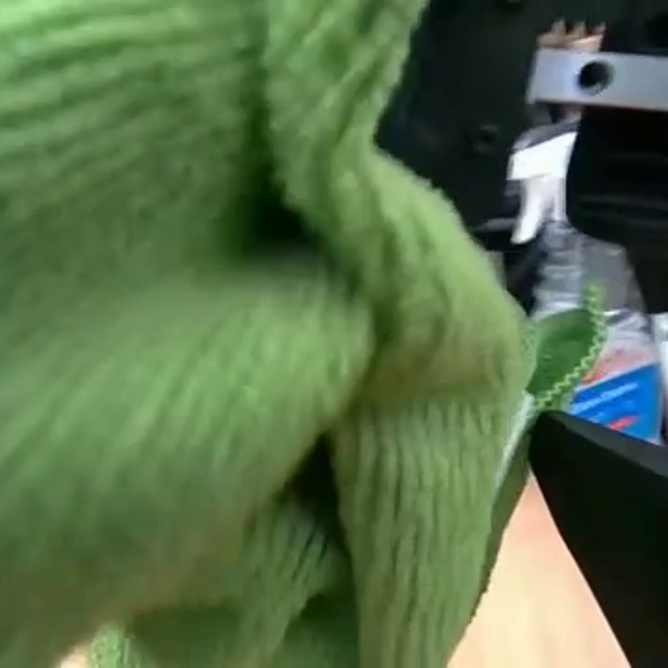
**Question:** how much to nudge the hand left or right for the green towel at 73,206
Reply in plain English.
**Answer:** Lining my fingers up with the green towel at 73,206 takes a sideways move of 0.028m to the left.

